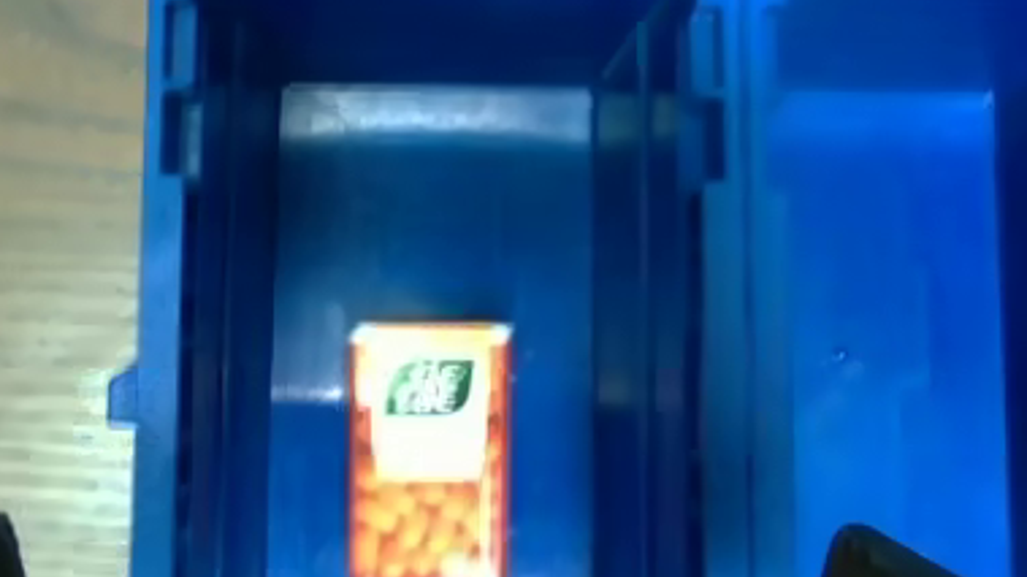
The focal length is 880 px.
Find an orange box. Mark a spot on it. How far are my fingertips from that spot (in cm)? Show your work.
Where the fingertips would meet: at (403, 576), depth: about 9.6 cm
Orange box: at (429, 369), depth: about 19.3 cm
Forward = object depth - fingertip depth = 19.3 - 9.6 = 9.7 cm
Right of the fingertips: about 0.6 cm
Down from the fingertips: about -1.0 cm
Distance = sqrt(forward^2 + right^2 + down^2) = sqrt(9.7^2 + 0.6^2 + (-1.0)^2) = 9.8 cm
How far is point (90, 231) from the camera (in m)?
0.227
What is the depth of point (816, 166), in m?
0.221
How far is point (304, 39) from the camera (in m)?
0.191
